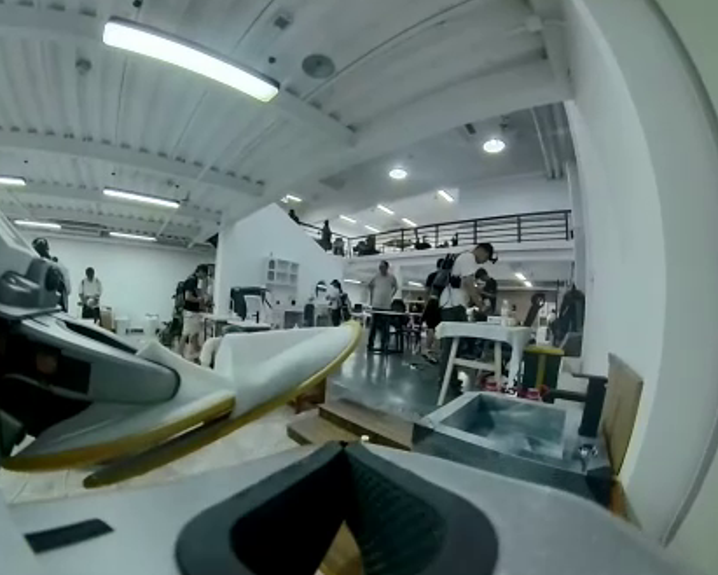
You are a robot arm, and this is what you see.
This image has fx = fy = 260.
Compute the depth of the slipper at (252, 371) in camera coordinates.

roughly 0.18 m

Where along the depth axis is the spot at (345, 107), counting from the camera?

roughly 2.21 m

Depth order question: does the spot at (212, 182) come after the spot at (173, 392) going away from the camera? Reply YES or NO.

YES

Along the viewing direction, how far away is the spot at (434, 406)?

roughly 2.17 m

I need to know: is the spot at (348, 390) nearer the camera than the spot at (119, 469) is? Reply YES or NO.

NO

